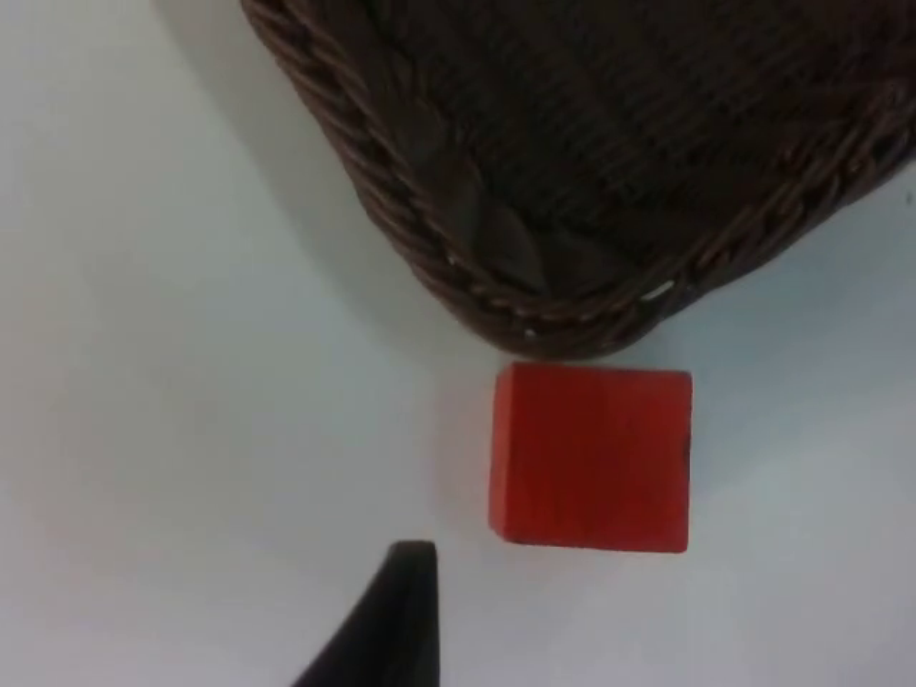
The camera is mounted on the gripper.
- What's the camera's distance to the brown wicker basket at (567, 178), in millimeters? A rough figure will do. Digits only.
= 274
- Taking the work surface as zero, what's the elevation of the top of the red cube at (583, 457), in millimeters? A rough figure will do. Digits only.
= 49
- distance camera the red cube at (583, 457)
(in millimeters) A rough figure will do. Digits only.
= 229
